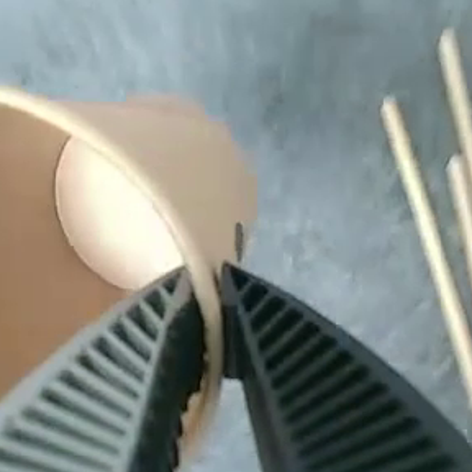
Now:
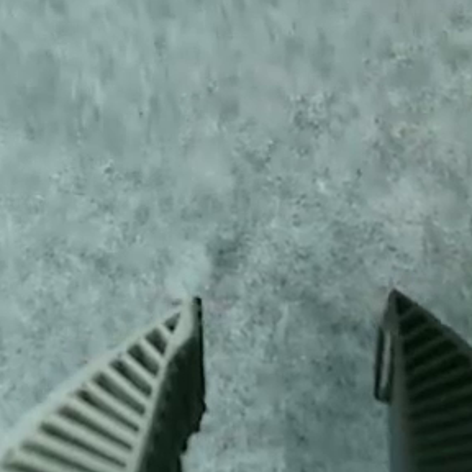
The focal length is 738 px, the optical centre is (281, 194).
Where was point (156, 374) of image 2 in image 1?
on the gripper
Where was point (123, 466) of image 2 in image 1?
on the gripper
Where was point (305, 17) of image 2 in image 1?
hidden
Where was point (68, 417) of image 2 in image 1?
on the gripper
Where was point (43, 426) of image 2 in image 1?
on the gripper
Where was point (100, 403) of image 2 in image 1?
on the gripper
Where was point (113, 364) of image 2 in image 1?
on the gripper
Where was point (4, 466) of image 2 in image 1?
on the gripper
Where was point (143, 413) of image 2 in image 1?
on the gripper
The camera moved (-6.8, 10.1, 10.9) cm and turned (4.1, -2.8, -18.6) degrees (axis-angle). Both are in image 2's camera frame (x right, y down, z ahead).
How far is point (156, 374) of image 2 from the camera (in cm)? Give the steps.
In image 1: it moves with the camera, so can't triangulate
Estimated depth: about 10.5 cm
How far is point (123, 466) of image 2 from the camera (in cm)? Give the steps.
In image 1: it moves with the camera, so can't triangulate
Estimated depth: about 8.7 cm
